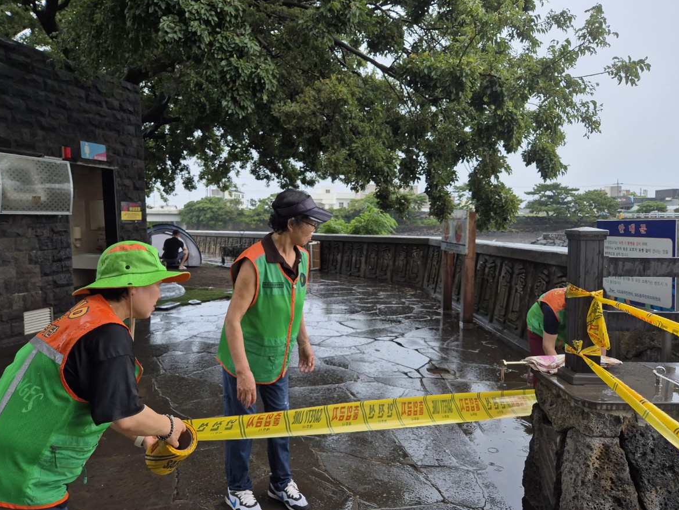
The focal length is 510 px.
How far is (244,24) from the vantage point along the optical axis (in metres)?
7.37

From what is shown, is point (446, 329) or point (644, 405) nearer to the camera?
point (644, 405)

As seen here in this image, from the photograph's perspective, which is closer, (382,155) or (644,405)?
(644,405)

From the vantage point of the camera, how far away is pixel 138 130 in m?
8.72

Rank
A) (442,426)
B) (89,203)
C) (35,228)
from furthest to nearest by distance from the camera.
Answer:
(89,203)
(35,228)
(442,426)

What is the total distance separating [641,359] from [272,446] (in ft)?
12.4

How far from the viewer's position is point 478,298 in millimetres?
8181

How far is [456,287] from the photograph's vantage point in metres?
9.27

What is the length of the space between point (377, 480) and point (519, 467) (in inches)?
39.2

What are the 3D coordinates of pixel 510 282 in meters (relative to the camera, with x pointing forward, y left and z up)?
(7.12, -2.37, -0.38)

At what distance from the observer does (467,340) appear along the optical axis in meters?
6.78

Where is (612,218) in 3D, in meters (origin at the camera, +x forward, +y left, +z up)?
(4.98, -2.64, 0.35)

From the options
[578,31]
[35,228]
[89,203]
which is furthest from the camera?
[578,31]

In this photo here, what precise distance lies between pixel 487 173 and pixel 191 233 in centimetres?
1976

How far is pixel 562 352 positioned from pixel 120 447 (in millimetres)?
4022

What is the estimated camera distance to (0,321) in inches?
245

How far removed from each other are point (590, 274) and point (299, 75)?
24.0ft

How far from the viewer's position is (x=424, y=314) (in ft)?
28.2

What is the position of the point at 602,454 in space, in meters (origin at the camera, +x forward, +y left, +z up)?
(2.43, -1.25, -0.94)

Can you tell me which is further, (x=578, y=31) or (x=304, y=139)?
(x=578, y=31)

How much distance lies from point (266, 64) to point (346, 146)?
2.40 m

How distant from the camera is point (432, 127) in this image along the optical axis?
9203 millimetres

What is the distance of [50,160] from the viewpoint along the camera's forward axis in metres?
6.79
